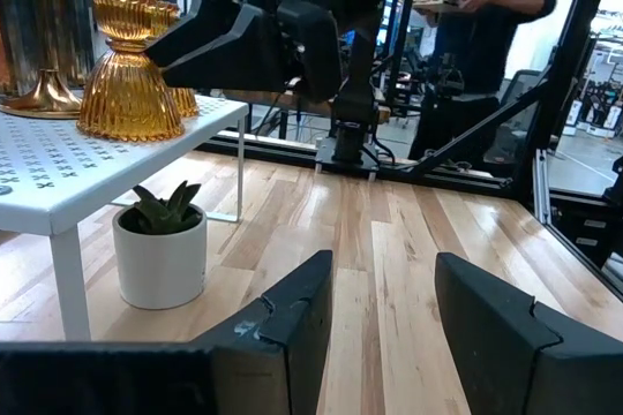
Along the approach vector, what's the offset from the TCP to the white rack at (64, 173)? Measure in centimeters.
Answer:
10.0cm
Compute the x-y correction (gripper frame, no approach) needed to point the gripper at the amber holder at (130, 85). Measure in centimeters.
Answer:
16.8cm to the left and 5.0cm up
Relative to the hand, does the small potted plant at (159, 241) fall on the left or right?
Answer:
left
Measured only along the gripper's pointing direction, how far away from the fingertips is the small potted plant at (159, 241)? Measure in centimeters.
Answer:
18.5cm
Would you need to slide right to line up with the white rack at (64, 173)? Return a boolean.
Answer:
false
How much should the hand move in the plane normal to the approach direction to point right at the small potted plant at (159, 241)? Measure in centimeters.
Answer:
17.4cm to the left and 7.4cm down
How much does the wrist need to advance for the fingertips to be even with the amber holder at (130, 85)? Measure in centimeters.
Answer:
17.7cm
